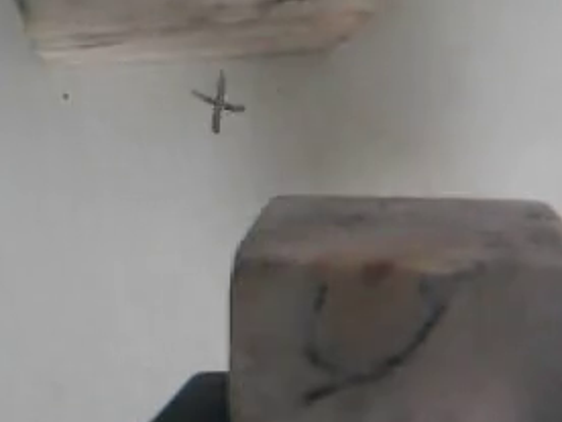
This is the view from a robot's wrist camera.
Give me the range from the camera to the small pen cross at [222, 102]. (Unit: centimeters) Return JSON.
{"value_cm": 17.0}
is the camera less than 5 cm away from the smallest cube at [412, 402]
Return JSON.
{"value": false}
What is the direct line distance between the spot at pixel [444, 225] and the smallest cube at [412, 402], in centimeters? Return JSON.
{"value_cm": 2.4}
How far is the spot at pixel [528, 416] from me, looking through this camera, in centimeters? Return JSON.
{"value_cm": 9.8}
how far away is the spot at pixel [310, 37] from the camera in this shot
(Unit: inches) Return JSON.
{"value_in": 6.2}
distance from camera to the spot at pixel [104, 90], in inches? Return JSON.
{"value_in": 6.6}
